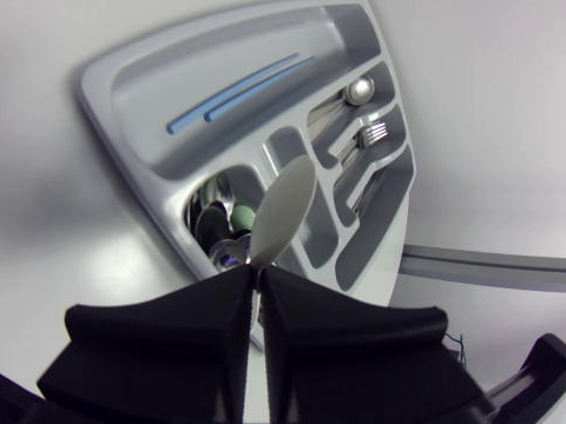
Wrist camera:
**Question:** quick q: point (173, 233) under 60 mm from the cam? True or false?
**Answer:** False.

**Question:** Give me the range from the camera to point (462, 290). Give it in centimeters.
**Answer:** 78.9 cm.

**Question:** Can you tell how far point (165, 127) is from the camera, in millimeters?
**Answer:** That's 161 mm.

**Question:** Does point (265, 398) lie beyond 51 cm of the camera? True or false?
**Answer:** False.

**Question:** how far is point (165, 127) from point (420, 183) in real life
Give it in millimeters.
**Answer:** Around 708 mm, point to point.

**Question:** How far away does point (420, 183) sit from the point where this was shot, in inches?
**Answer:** Close to 27.2 in.

